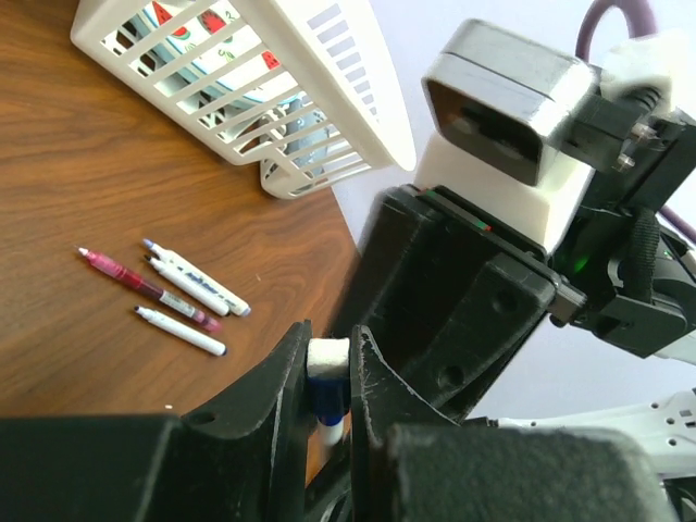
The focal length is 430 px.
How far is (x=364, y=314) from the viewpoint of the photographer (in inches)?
6.46

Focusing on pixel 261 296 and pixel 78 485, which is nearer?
pixel 78 485

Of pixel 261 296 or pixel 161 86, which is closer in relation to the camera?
pixel 161 86

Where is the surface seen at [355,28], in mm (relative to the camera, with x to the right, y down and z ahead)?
(0, -313, 559)

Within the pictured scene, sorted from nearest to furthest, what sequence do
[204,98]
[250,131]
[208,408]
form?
[208,408], [204,98], [250,131]

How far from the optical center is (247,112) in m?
0.360

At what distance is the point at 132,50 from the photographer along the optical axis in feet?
0.993

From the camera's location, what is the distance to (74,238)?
0.870 feet

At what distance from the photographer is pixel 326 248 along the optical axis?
58.4cm

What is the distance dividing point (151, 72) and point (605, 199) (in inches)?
12.98

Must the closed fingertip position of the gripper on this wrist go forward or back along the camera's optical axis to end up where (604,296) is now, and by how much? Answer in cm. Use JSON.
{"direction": "forward", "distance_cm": 6.7}

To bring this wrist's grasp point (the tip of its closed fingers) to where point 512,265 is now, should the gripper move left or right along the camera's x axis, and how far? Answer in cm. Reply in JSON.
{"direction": "right", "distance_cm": 6.1}

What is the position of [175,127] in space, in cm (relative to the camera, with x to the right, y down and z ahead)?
(-16.4, -12.5, 38.4)

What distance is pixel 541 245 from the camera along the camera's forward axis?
0.158 meters

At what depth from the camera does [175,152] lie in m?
0.374

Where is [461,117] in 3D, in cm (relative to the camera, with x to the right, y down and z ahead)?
(3.4, -4.7, 13.6)

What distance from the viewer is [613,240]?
0.215 m

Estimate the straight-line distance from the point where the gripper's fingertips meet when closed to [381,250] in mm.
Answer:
36

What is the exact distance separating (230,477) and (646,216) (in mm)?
227

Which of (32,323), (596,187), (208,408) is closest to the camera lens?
(208,408)

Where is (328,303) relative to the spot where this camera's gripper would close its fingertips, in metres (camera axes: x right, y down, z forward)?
(-0.025, 0.025, 0.390)

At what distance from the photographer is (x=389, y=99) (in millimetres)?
545

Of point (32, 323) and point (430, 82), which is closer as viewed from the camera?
point (430, 82)

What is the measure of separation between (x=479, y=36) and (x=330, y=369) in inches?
4.16

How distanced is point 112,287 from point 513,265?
0.254 meters

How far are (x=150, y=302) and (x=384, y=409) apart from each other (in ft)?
0.886

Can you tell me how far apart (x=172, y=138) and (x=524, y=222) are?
1.075 feet
